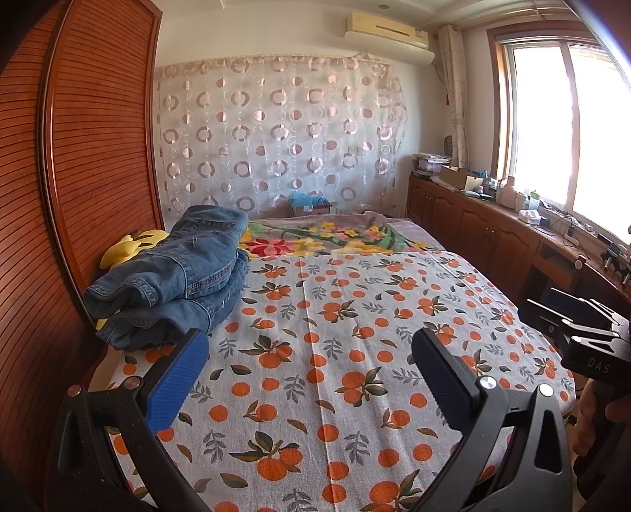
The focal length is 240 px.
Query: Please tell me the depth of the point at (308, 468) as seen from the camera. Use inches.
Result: 6.5
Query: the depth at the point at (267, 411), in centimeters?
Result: 21.9
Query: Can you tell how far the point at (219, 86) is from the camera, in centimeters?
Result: 159.4
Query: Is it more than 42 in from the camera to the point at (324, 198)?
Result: Yep.
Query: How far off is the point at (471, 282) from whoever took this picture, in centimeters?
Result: 43.6
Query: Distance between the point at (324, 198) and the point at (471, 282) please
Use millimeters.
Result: 1897
